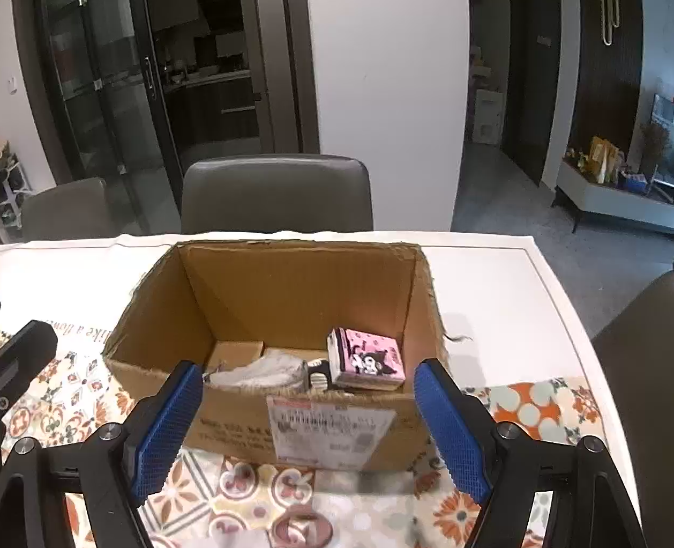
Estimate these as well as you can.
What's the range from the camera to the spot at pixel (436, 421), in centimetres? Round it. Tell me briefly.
9 centimeters.
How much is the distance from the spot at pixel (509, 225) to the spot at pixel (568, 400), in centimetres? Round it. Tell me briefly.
Somewhere around 184 centimeters.
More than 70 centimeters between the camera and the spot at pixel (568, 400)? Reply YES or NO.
NO
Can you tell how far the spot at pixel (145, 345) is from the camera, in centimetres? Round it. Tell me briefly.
24 centimeters, roughly.
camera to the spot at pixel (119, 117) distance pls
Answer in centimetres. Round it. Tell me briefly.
Estimated at 125 centimeters.
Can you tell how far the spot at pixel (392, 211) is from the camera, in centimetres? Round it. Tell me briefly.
It's 144 centimeters away.
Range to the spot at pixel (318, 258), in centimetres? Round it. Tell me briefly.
About 29 centimeters.
